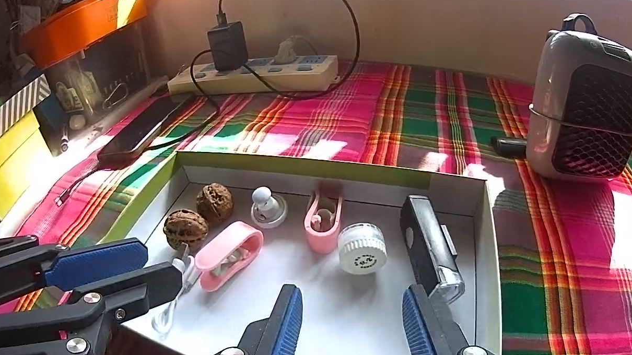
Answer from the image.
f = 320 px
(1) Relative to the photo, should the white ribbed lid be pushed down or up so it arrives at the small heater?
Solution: up
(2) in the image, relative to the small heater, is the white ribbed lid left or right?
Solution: left
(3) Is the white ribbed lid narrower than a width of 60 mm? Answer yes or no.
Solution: yes
